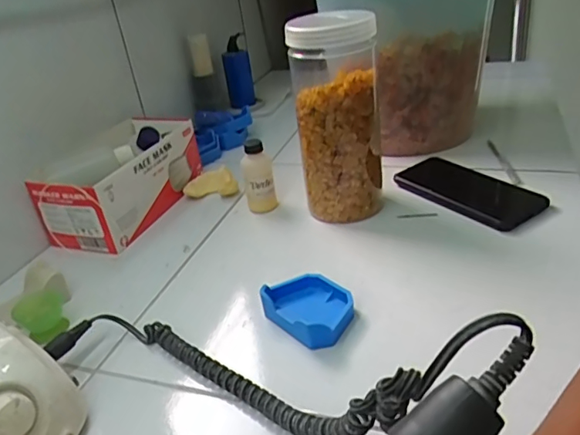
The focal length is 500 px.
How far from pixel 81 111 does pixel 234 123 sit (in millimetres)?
233

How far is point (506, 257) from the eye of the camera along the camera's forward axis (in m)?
0.494

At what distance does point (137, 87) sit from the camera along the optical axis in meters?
0.754

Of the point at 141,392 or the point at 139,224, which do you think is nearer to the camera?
the point at 141,392

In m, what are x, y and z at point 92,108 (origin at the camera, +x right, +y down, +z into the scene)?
(-0.299, -0.166, 0.765)

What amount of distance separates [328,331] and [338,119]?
21.5 cm

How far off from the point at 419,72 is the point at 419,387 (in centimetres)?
50.9

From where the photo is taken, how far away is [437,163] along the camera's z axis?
0.643m

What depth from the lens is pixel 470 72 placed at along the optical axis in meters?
0.665

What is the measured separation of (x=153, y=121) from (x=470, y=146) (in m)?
0.451

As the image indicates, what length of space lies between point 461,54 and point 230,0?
1.920 ft

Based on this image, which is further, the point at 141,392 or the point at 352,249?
the point at 352,249

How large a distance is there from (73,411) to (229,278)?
7.71 inches

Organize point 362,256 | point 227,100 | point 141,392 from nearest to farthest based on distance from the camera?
point 141,392 → point 362,256 → point 227,100

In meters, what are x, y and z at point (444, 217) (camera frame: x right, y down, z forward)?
(0.170, 0.000, 0.554)

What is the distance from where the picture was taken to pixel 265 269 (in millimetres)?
516

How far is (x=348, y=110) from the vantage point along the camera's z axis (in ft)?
1.631

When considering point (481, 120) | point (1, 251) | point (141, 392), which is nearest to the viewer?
point (141, 392)

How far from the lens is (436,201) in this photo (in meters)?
0.573

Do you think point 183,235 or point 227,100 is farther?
point 227,100

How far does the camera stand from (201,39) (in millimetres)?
834

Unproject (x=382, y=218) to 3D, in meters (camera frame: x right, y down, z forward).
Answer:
(0.103, 0.001, 0.564)

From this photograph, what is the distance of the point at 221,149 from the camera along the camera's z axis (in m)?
0.789
